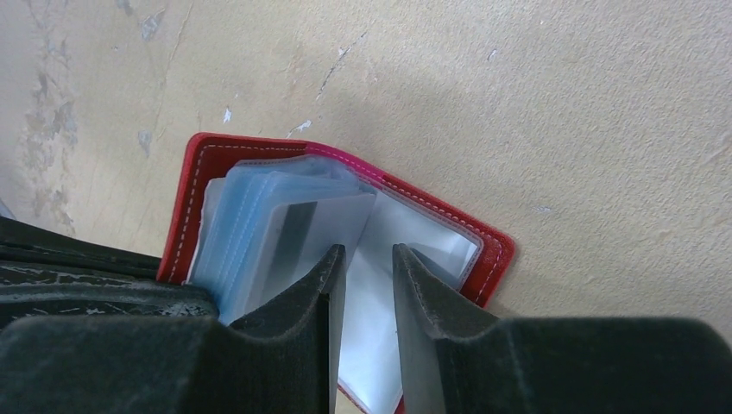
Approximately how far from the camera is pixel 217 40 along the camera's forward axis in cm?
19.5

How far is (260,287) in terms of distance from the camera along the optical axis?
12.6 centimetres

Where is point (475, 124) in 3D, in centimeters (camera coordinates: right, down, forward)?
(3.6, -3.2, 13.4)

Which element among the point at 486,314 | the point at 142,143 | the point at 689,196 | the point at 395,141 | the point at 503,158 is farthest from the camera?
the point at 142,143

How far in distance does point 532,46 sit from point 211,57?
162 mm

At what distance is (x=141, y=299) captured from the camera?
0.110 m

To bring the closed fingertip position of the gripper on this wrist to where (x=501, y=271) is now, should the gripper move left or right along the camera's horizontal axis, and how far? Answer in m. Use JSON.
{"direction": "right", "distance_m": 0.048}

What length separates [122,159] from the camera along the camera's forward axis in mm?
262

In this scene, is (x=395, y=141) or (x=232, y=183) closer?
(x=232, y=183)

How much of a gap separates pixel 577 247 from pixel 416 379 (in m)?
0.075

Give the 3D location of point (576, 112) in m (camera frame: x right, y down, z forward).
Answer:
(0.064, -0.032, 0.117)

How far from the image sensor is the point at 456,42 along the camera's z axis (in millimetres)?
133

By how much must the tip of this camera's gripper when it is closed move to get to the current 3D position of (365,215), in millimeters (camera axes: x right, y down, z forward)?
(-2, -14, 7)

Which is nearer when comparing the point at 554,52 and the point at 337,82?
the point at 554,52

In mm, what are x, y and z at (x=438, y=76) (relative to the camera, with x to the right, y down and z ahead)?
(24, -51, 138)

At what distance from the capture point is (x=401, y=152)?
150 mm

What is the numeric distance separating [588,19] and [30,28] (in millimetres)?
409

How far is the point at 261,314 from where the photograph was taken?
8.0 centimetres

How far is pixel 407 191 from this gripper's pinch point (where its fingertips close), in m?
0.028

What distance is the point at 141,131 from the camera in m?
0.244

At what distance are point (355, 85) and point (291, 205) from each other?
0.218 ft

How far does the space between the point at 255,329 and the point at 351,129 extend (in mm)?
107

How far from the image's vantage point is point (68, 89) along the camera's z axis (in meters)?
0.289

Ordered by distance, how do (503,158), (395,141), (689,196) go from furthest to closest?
(395,141) → (503,158) → (689,196)

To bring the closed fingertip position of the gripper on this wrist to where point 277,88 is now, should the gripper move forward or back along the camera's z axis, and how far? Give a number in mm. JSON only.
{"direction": "forward", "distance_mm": 29}

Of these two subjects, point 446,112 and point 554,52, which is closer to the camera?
point 554,52
